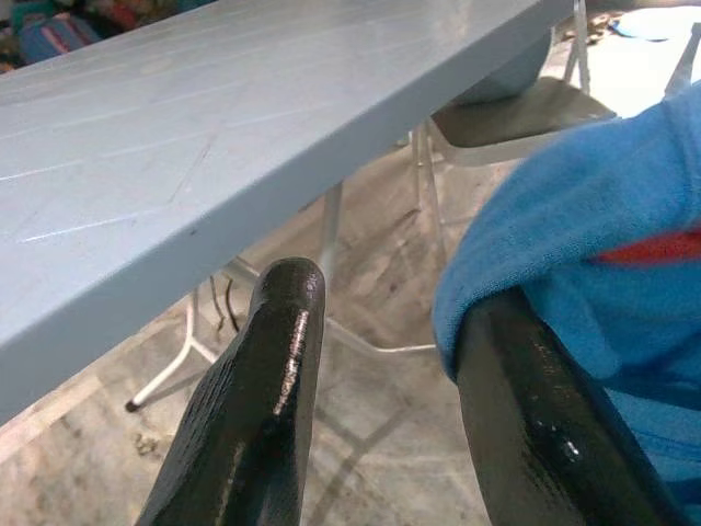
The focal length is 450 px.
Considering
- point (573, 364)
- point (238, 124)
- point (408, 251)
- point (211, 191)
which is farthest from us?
point (408, 251)

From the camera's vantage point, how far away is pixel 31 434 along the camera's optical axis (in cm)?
101.5

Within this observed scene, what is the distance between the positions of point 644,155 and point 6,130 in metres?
0.582

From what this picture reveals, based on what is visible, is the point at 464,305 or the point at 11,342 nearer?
the point at 464,305

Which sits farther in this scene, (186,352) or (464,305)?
(186,352)

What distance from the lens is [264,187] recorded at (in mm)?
261

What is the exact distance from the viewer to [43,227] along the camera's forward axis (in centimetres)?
27.3

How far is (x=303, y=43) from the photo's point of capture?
0.491 metres

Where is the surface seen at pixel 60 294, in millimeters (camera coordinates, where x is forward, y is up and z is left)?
(213, -15, 143)

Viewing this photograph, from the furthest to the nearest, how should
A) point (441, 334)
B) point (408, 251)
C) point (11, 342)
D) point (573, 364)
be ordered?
point (408, 251)
point (11, 342)
point (441, 334)
point (573, 364)

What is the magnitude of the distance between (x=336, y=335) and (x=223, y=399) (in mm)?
761

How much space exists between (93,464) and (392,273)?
2.683ft

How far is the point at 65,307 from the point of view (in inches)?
8.12

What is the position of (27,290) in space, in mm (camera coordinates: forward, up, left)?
(222, -14, 165)

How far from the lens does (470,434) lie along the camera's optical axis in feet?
0.267

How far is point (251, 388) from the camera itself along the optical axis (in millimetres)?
62

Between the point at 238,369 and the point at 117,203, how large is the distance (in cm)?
25.4

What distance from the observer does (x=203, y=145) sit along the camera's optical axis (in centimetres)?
31.9

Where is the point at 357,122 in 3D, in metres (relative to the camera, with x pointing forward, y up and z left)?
(0.299, 0.095, -0.001)

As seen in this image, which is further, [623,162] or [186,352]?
[186,352]

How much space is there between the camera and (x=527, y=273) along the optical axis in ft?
0.271

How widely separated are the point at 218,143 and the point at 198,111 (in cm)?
8.9
